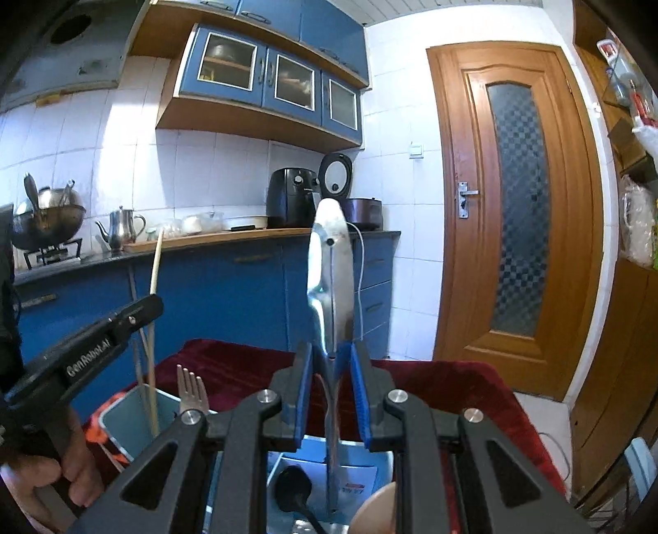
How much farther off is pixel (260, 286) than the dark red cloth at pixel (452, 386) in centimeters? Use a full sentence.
Compared with the dark red cloth at pixel (452, 386), pixel (260, 286) is farther from the lens by 42.9 centimetres.
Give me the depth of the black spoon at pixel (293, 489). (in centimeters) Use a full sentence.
The distance from the camera to the black spoon at pixel (293, 489) comes out to 11.7 centimetres.
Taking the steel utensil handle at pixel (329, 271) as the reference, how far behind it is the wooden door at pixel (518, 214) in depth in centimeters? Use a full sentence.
The wooden door at pixel (518, 214) is more remote from the camera than the steel utensil handle at pixel (329, 271) by 77.3 centimetres.
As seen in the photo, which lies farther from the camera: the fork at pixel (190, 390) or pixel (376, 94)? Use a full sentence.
Of the fork at pixel (190, 390) and pixel (376, 94), the more remote from the camera is pixel (376, 94).
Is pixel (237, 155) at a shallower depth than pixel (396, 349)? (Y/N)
Y
